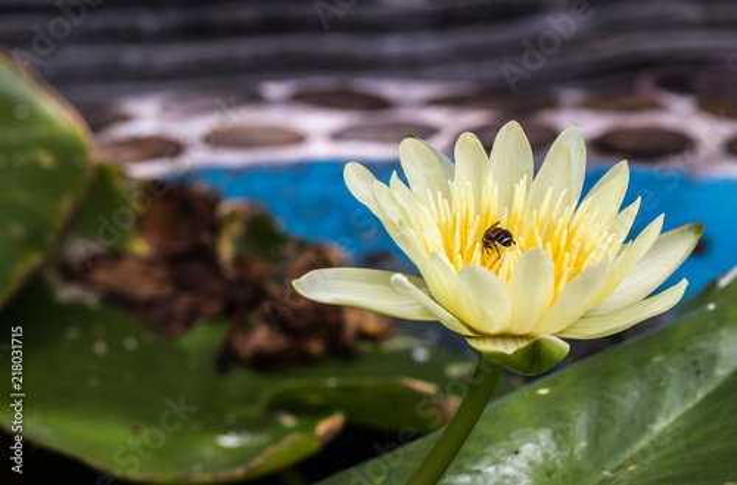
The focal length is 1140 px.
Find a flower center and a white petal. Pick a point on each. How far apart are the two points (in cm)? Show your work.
Flower center: at (522, 227), depth ≈ 31.5 cm
White petal: at (363, 291), depth ≈ 30.5 cm
Gap in the image plane ≈ 4.7 cm
Depth gap = 31.5 − 30.5 = 1.0 cm
Total distance = √(gap in the image plane² + depth gap²) = √(4.7² + 1.0²) = 4.8 cm
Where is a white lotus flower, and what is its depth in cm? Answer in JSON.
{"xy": [524, 273], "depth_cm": 28.9}
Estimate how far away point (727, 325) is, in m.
0.37
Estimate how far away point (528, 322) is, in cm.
29.6
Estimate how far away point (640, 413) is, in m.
0.35
